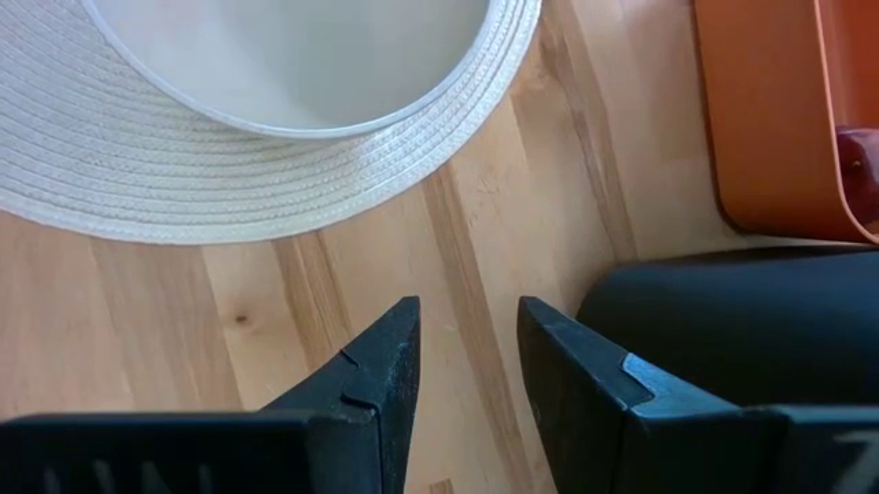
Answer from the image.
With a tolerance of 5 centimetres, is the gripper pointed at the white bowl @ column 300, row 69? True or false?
false
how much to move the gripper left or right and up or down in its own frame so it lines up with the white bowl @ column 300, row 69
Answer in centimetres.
8.0 centimetres to the left / 6.1 centimetres up
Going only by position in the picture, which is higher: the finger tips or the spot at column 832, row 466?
the finger tips
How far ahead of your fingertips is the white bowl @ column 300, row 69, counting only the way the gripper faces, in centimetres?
14.5 centimetres
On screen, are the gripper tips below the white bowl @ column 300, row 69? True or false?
true
